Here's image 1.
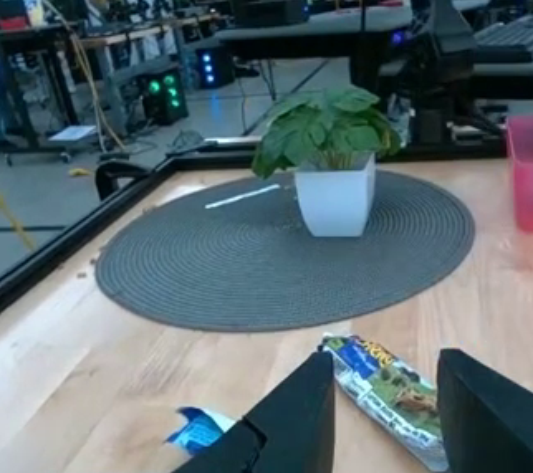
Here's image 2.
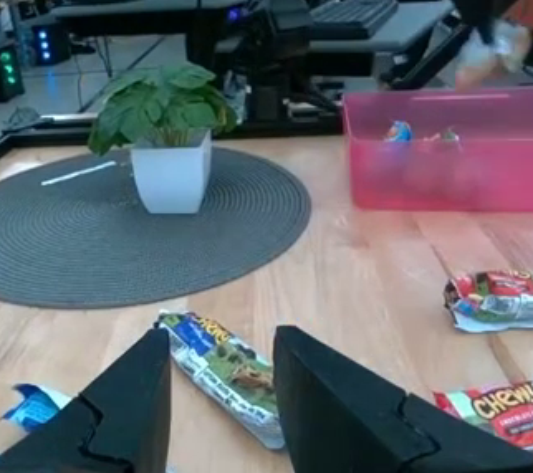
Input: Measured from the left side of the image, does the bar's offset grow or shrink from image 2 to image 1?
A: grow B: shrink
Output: A
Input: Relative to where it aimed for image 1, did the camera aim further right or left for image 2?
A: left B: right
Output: B
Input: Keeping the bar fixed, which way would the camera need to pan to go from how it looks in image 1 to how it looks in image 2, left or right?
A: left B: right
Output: B
